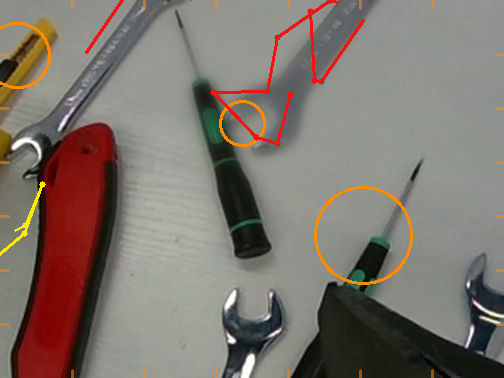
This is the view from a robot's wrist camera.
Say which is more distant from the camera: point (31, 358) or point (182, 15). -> point (182, 15)
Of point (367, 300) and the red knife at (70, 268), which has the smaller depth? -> point (367, 300)
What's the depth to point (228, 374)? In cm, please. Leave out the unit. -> 30.4
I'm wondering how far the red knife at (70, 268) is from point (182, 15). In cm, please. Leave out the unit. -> 15.6
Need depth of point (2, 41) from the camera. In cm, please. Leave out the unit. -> 36.4
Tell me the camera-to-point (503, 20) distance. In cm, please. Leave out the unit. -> 37.1
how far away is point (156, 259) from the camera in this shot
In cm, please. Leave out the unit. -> 32.3
